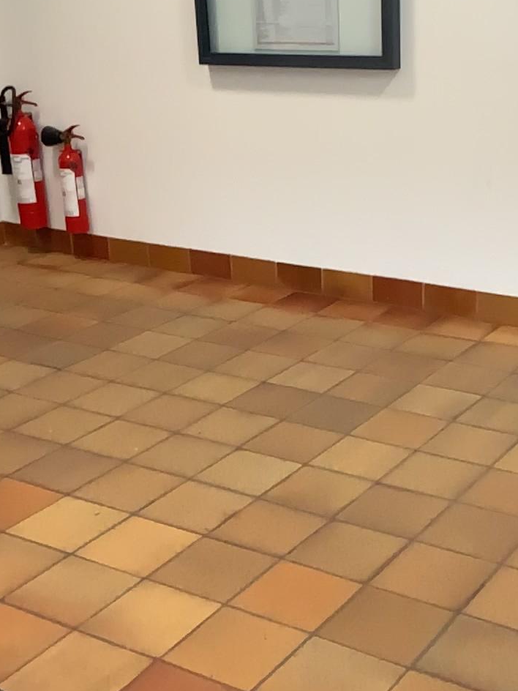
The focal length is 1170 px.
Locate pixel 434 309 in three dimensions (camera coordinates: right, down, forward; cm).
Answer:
(72, -15, 476)

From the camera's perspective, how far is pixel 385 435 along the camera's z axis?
3.69 metres

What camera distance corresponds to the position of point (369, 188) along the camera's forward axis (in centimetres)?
485

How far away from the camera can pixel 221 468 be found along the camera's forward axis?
352 cm

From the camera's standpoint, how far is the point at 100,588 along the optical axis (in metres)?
2.89

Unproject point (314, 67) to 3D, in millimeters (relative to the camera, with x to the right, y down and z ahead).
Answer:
(230, -1145, 4803)

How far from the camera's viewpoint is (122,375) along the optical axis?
4.26 m

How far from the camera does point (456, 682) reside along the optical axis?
2457 millimetres

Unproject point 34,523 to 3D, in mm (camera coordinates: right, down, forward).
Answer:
(-613, 487, 3230)

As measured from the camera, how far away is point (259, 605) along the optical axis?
9.16ft

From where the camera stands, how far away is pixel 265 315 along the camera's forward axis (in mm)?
4795

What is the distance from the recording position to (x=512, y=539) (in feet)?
9.91
